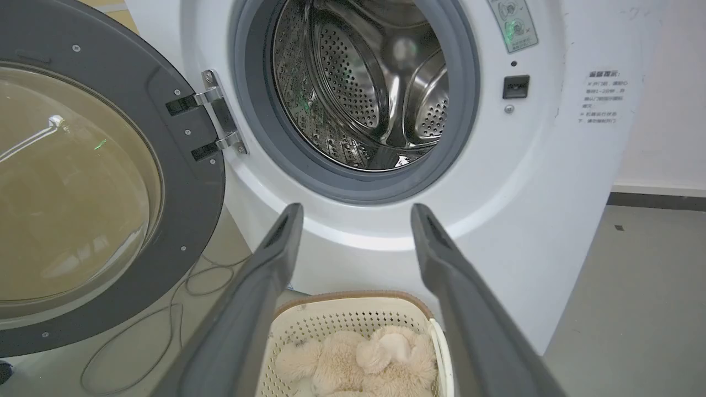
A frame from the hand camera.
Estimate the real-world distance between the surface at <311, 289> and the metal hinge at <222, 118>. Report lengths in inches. 16.4 inches
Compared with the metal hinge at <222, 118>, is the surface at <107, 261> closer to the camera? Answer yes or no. yes
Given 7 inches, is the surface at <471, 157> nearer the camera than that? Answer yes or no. no
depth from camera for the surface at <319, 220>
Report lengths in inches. 19.9 inches
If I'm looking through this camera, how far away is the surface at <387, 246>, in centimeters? 45.2 centimeters
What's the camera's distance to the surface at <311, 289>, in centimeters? 63.8 centimeters
